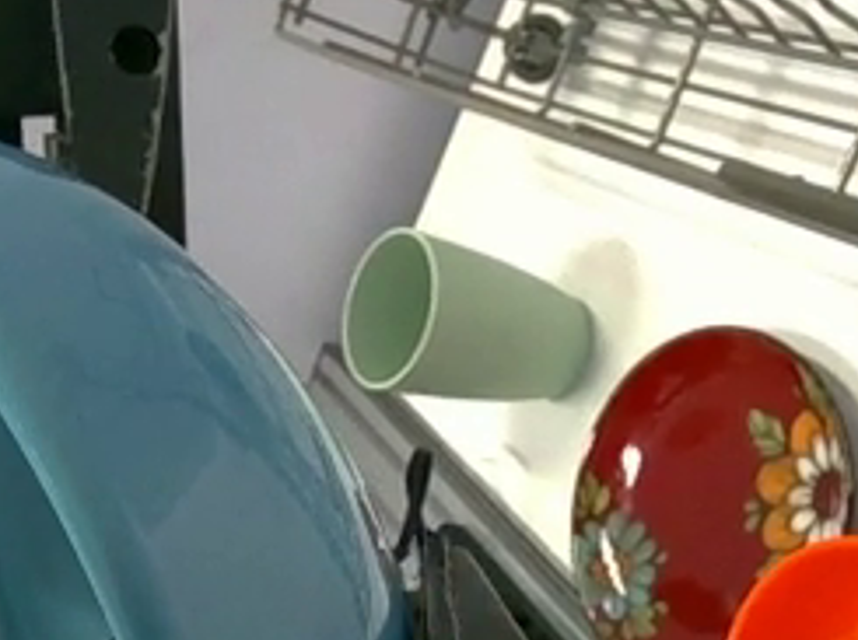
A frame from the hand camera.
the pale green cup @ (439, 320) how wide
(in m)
0.069 metres.

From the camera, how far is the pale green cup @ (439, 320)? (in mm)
621 millimetres.

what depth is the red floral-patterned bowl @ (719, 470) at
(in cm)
58.8 centimetres.

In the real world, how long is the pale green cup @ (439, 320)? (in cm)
12.0 centimetres.

